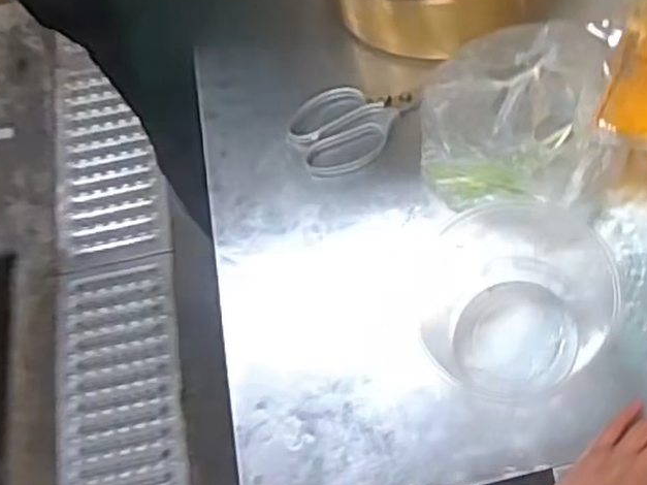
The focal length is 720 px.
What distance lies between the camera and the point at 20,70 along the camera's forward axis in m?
2.237

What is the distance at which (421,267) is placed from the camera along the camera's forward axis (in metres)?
0.723

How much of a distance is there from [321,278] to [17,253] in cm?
137.8

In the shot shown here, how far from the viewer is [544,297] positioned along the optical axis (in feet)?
2.167

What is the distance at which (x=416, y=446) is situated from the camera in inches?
25.11

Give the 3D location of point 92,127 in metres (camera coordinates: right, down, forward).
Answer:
(-0.553, -0.285, 2.095)

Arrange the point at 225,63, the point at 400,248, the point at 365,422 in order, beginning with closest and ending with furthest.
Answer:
the point at 365,422
the point at 400,248
the point at 225,63

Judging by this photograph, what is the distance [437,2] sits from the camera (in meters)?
0.826

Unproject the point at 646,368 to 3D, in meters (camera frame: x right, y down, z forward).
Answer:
(0.293, 0.114, 0.602)

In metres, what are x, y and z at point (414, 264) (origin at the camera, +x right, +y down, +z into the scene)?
(0.094, 0.022, 0.726)

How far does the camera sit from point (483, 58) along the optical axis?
27.28 inches

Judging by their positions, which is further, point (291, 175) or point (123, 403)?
point (123, 403)

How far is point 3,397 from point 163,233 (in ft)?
1.643

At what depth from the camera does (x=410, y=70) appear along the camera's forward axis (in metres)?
0.904

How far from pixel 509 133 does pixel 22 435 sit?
146.0cm

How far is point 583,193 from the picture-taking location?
70.7 cm

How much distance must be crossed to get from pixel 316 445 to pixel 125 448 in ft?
3.726

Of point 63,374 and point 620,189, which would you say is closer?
point 620,189

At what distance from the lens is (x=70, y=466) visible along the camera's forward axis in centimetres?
170.1

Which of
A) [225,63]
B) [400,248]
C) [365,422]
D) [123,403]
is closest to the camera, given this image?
[365,422]

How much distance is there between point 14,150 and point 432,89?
1.664m

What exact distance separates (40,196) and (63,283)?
0.251 m

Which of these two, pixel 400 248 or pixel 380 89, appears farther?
pixel 380 89
